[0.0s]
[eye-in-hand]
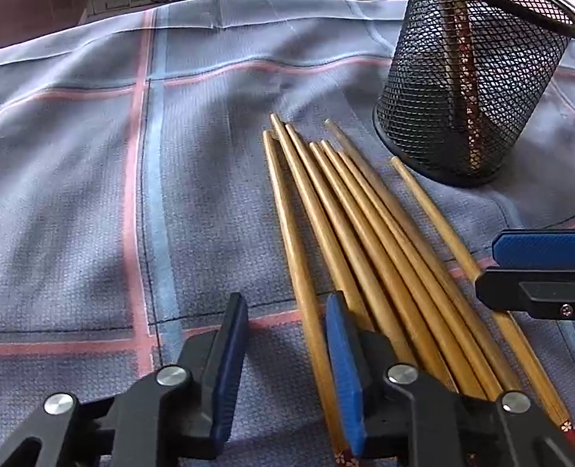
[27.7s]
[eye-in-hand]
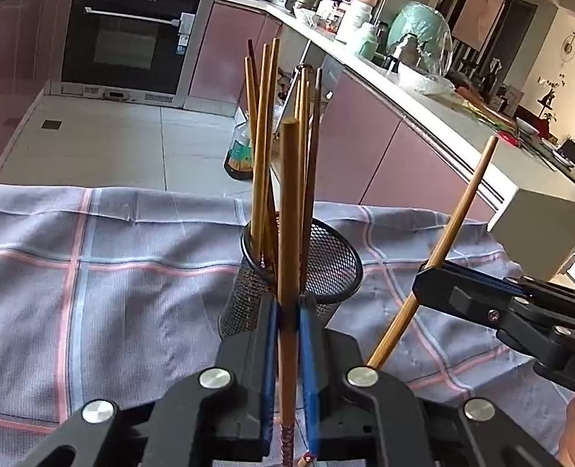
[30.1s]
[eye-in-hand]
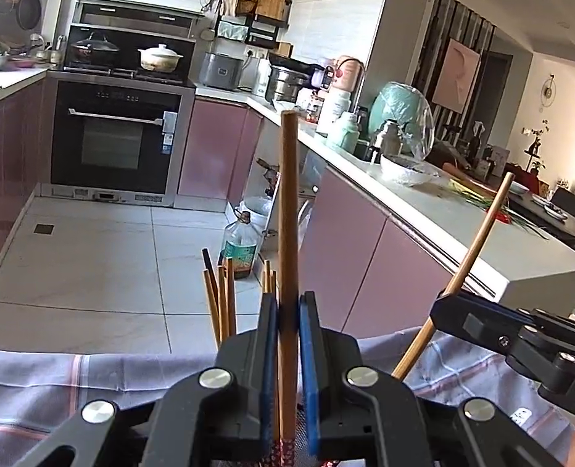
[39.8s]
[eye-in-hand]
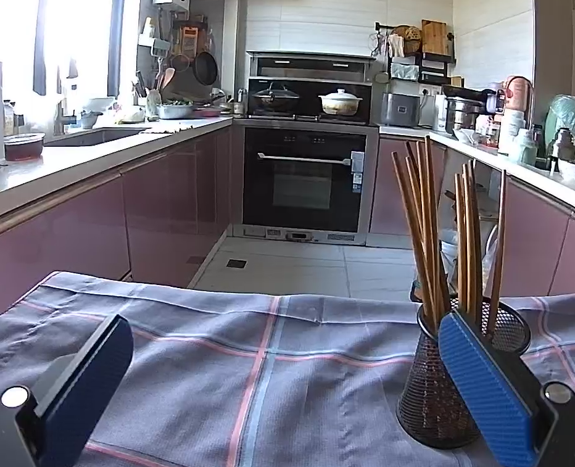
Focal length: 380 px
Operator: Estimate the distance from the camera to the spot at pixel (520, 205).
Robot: approximately 1127 millimetres
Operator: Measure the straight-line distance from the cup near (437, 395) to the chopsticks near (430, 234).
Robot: approximately 120 millimetres
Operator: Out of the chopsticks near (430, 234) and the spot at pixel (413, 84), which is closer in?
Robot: the chopsticks near (430, 234)
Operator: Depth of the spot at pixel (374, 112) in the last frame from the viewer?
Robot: approximately 2629 millimetres
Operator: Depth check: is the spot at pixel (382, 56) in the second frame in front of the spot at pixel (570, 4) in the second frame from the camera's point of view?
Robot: yes
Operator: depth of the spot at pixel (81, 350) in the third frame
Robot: approximately 1188 millimetres
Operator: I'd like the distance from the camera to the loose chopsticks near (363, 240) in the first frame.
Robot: approximately 149 millimetres
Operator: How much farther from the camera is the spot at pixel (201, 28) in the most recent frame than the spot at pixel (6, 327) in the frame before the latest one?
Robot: 1393 millimetres
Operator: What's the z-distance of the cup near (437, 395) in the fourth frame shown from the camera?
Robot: approximately 239 millimetres
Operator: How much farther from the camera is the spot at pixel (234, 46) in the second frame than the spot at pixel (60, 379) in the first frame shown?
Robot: 2004 millimetres
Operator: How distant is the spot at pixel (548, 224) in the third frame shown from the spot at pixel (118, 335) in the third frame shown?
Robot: approximately 2049 millimetres
